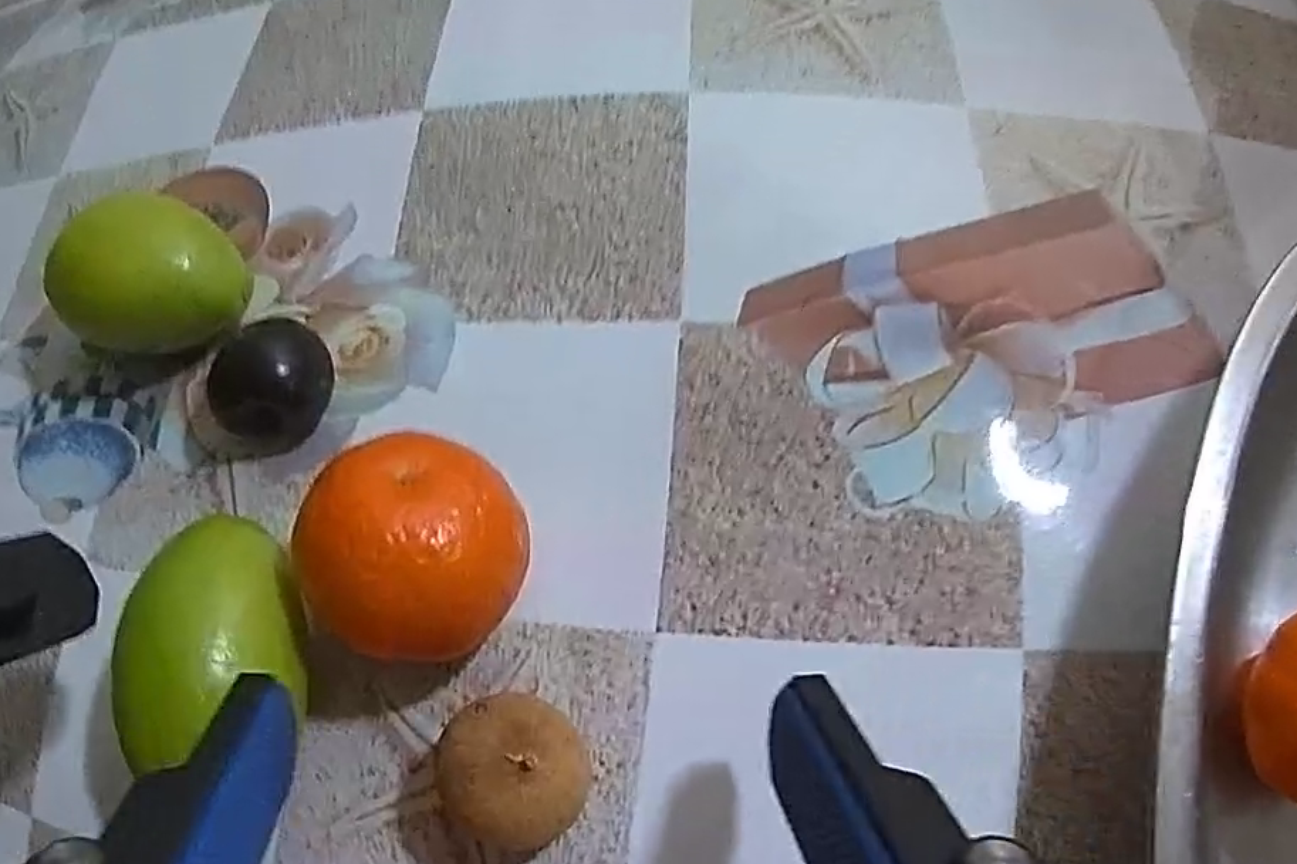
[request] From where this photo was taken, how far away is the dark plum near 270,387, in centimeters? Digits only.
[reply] 16.8
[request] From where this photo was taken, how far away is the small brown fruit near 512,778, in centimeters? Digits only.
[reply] 12.5
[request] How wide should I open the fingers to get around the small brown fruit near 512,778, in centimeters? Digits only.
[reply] 2.5
